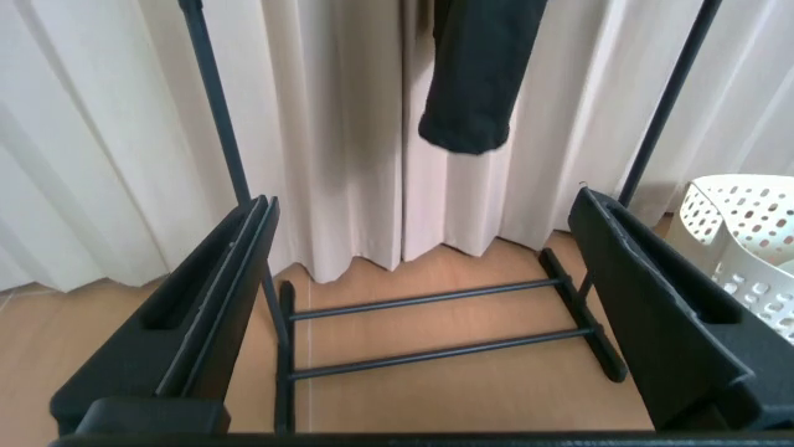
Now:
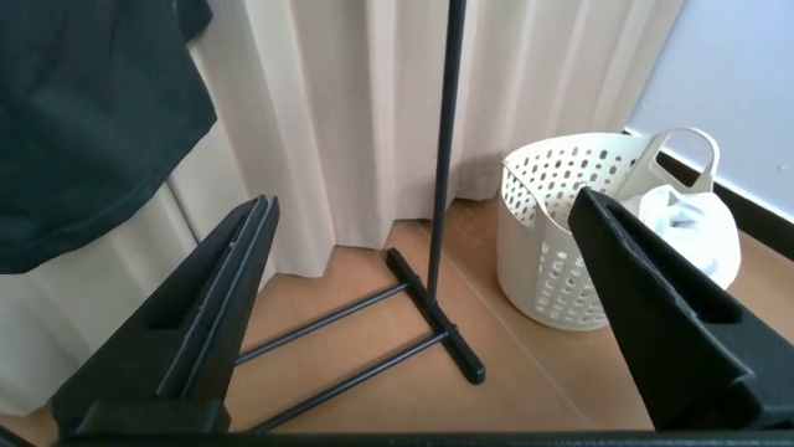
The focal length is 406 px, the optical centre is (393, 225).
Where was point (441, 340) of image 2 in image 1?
[584, 335]
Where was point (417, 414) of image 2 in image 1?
[554, 388]
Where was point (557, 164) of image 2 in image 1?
[740, 202]
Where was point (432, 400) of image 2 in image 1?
[570, 381]
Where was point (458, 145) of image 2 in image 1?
hidden
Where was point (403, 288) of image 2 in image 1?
[553, 283]
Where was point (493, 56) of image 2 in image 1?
[694, 88]
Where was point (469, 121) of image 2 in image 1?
hidden
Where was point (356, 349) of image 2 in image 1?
[504, 322]
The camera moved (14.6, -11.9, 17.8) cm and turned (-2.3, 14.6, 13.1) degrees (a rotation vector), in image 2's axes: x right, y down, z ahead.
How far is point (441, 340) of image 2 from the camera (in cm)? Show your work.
Same point in image 1: (584, 335)
Lens distortion: small
Without the rotation = (584, 335) rotated by (2.3, -14.6, -13.1) degrees = (485, 279)
Parallax in y = 279 - 340 = -61 px
Pixels from centre = 279 - 225 = 54 px
Depth = (focal length * move down - pixels from centre * move ahead) / parallax = (406 * (-11.9) - 54 * 17.8) / (-61) = (-4831.4 - 961.2) / (-61) = -5792.6 / (-61) = 95.0 cm
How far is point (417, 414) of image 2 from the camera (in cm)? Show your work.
Same point in image 1: (554, 388)
Lens distortion: small
Without the rotation = (554, 388) rotated by (2.3, -14.6, -13.1) degrees = (470, 333)
Parallax in y = 333 - 414 = -81 px
Pixels from centre = 333 - 225 = 108 px
Depth = (focal length * move down - pixels from centre * move ahead) / parallax = (406 * (-11.9) - 108 * 17.8) / (-81) = (-4831.4 - 1922.4) / (-81) = -6753.8 / (-81) = 83.4 cm
